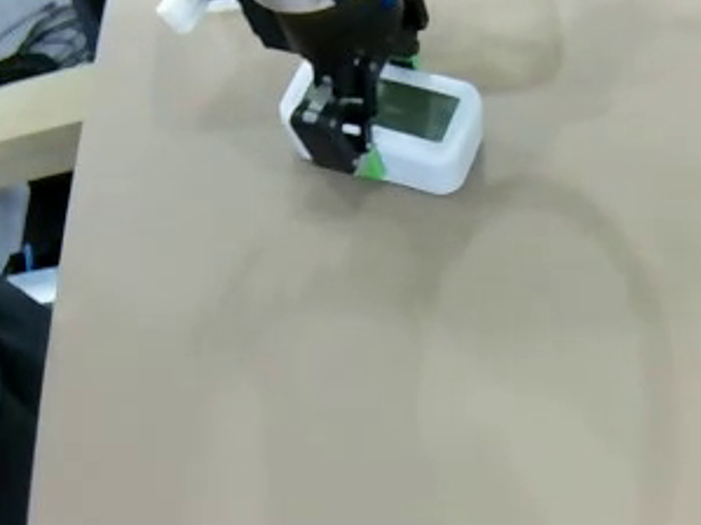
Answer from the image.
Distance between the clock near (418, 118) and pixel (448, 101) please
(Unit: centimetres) They're about 2.5 cm apart.
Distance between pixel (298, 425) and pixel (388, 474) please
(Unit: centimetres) They're about 6.7 cm apart.
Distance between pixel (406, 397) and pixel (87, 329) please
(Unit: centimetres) They're about 24.0 cm apart.
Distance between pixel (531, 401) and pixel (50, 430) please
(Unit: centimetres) They're about 32.9 cm apart.
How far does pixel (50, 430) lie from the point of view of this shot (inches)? 22.2 in, roughly.
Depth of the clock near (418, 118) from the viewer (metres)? 0.583 m or so.
